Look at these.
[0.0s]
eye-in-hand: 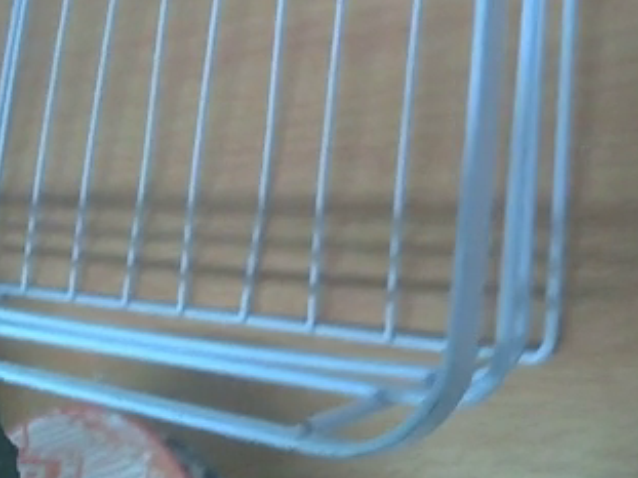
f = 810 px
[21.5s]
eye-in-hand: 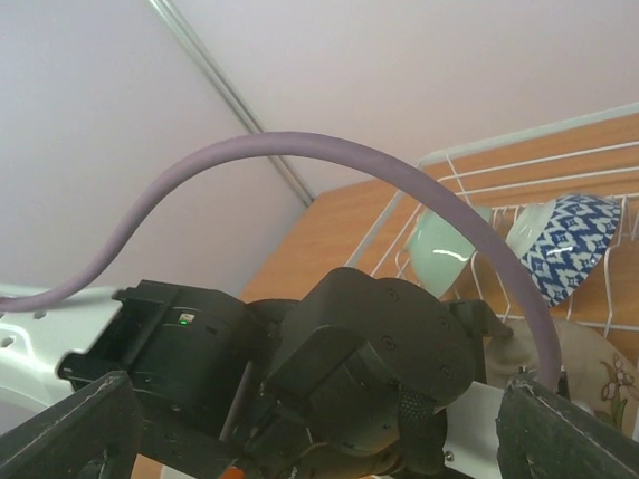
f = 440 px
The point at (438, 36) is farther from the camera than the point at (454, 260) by 21.3cm.
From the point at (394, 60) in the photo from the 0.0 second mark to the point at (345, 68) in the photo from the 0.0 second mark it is 2.0cm.
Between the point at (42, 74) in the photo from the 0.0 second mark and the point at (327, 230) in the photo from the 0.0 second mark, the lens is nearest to the point at (327, 230) in the photo from the 0.0 second mark.
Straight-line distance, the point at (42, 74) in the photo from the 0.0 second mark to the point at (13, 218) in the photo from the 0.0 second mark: 7.0cm.
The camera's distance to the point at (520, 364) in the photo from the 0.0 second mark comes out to 24.1cm.
